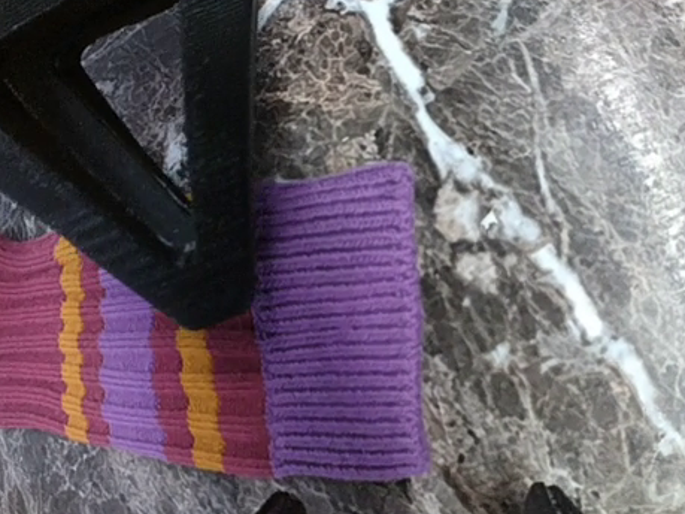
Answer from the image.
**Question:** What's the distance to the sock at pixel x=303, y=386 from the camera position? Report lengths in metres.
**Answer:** 0.115

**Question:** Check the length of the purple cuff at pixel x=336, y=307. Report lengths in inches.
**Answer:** 2.8

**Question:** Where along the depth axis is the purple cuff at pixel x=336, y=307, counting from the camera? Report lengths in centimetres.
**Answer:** 11.4

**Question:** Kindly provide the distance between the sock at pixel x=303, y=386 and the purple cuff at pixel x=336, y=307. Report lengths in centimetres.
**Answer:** 2.1

